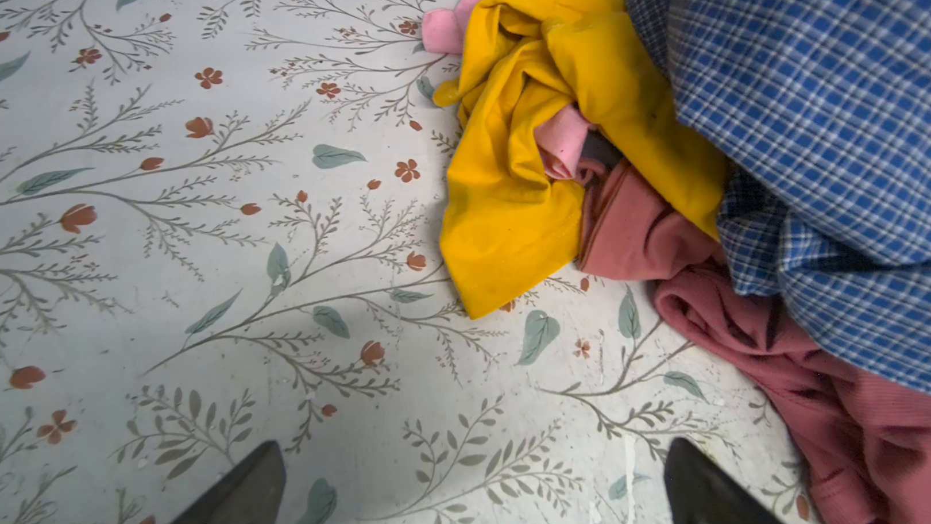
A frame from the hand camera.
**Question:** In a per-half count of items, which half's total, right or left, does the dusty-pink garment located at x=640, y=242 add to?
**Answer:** right

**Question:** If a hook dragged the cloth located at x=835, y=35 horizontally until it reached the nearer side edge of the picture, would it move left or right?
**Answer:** right

